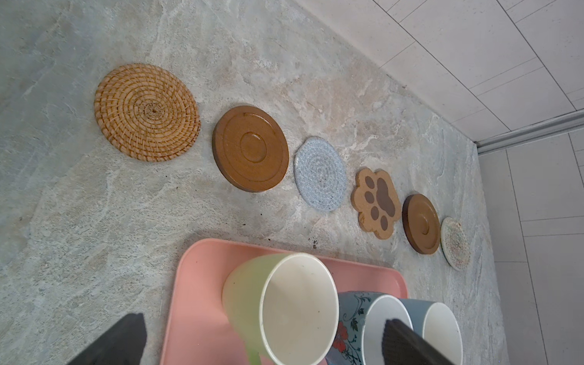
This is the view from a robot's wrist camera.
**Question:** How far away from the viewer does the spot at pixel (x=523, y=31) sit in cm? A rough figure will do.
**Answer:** 55 cm.

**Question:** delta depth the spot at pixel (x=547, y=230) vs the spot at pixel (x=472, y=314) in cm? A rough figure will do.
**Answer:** 15 cm.

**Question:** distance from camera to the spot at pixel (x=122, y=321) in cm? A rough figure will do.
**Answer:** 9 cm.

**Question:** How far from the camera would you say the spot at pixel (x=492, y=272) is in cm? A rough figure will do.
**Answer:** 70 cm.

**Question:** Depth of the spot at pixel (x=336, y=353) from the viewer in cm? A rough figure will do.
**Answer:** 27 cm.

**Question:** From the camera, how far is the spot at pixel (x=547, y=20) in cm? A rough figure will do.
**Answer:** 53 cm.

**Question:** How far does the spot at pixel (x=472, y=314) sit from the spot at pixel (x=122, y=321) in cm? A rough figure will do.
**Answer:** 70 cm.

